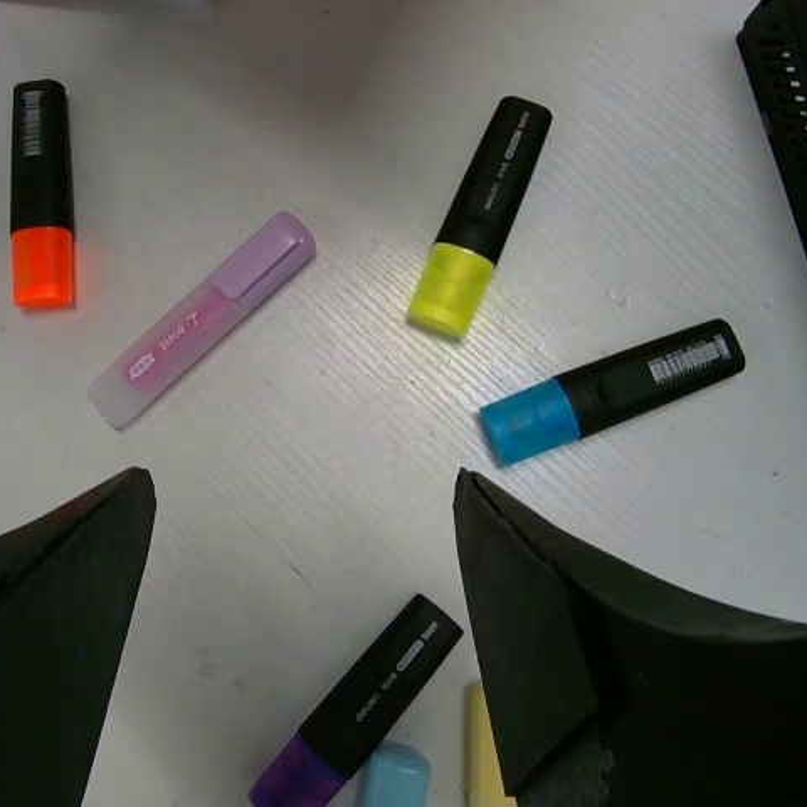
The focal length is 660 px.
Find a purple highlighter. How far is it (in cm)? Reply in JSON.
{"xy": [355, 705], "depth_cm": 25.5}
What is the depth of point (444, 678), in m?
0.27
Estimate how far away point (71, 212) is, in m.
0.30
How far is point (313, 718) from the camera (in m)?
0.26
